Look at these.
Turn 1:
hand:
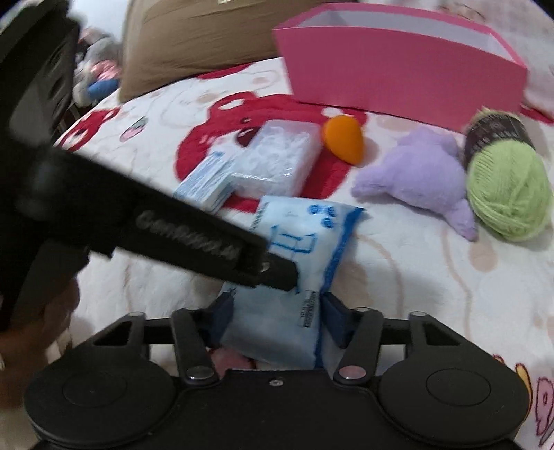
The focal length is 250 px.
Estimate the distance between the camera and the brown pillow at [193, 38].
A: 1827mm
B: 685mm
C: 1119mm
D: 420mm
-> D
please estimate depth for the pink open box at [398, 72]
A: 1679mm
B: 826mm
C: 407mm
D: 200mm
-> D
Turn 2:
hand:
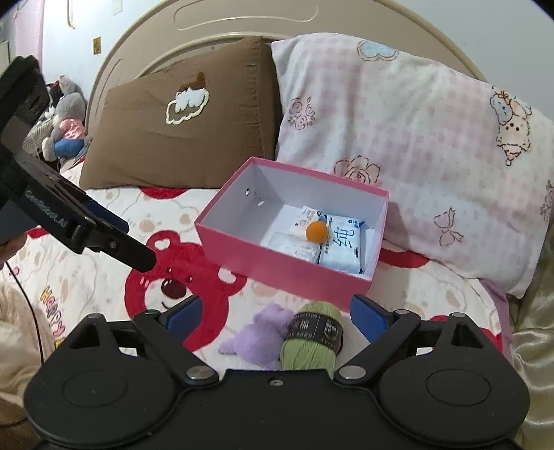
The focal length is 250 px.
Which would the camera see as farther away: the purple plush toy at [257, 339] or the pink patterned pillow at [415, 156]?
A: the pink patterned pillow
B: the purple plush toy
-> A
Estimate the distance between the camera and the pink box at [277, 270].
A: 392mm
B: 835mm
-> A
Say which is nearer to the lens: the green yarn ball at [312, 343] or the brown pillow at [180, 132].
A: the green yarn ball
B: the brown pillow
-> A
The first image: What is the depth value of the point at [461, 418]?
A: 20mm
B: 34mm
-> B
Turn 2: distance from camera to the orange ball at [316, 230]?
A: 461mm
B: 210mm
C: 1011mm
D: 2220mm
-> A
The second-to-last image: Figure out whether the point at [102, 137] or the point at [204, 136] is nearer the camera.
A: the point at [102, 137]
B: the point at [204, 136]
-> B
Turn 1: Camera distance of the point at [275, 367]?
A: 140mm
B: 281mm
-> A
